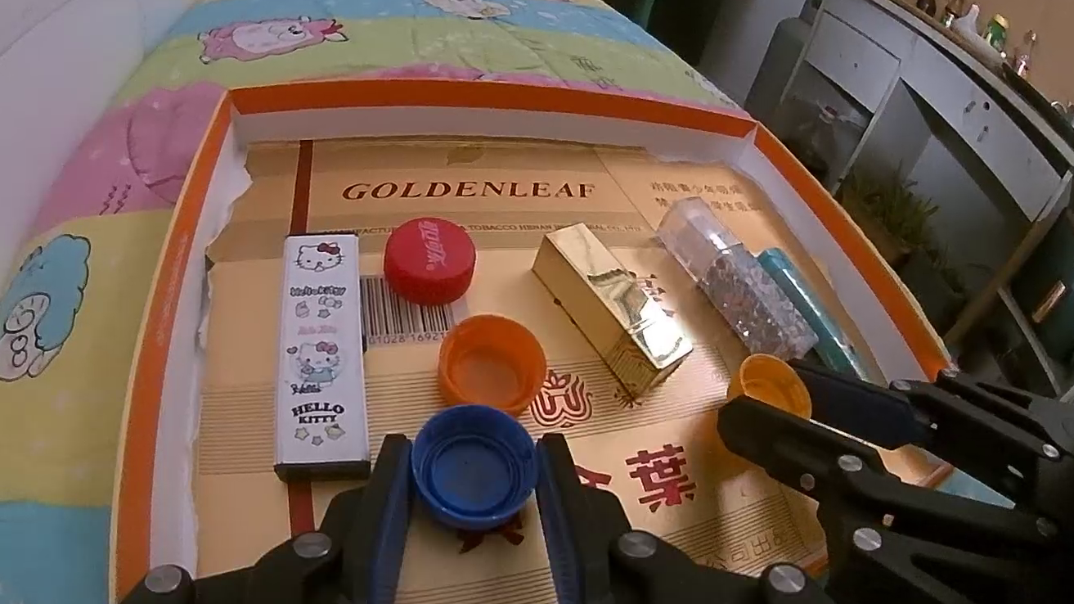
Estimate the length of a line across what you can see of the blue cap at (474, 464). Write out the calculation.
Real span ≈ 3.1 cm
Endpoints: (474, 405), (474, 529)
Apparent span = 529 - 405 = 124 px
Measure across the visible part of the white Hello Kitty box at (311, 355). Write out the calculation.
Real span ≈ 2.3 cm
Endpoints: (278, 356), (361, 354)
Apparent span = √((361 - 278)² + (356 - 354)²) = 83 px
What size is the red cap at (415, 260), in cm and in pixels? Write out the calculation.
Real span ≈ 2.9 cm
Endpoints: (384, 260), (474, 260)
Apparent span = 474 - 384 = 90 px
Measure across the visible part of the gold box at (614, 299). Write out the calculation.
Real span ≈ 2.4 cm
Endpoints: (578, 327), (637, 282)
Apparent span = √((637 - 578)² + (327 - 282)²) = 74 px
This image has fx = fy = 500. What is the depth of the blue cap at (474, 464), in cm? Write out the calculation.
Depth = focal length × real span / apparent span = 500 × 3.1 / 124 = 12.5 cm
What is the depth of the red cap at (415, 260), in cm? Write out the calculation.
Depth = focal length × real span / apparent span = 500 × 2.9 / 90 = 16.1 cm
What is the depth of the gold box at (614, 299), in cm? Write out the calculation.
Depth = focal length × real span / apparent span = 500 × 2.4 / 74 = 16.2 cm
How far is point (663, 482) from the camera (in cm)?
13.8
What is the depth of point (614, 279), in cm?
15.8
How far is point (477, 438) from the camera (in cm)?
12.3
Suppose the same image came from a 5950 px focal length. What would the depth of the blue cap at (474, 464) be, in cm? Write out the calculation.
Depth = focal length × real span / apparent span = 5950 × 3.1 / 124 = 148.8 cm
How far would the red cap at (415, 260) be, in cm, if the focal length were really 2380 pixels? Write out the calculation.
Depth = focal length × real span / apparent span = 2380 × 2.9 / 90 = 76.7 cm
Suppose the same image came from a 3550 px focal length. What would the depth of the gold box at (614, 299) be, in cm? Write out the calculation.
Depth = focal length × real span / apparent span = 3550 × 2.4 / 74 = 115.1 cm
